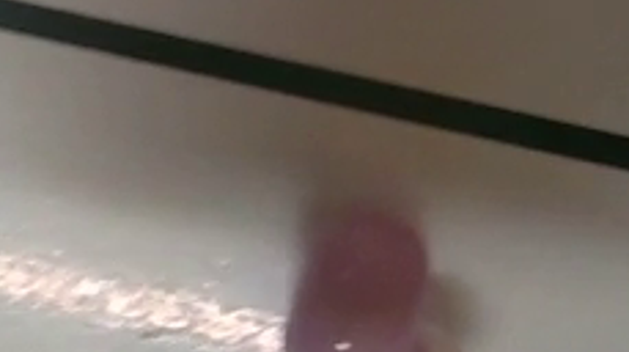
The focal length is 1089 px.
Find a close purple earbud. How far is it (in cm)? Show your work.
Position in the image: (363, 295)
Edges: (295, 299), (427, 304)
Span in pixels = √((427 - 295)² + (304 - 299)²) = 132 px
Real span ≈ 1.5 cm
Depth = focal length × real span / span in pixels = 1089 × 1.5 / 132 = 12.4 cm
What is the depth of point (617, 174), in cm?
12.0
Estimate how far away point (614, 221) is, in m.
0.122
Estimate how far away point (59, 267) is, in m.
0.128
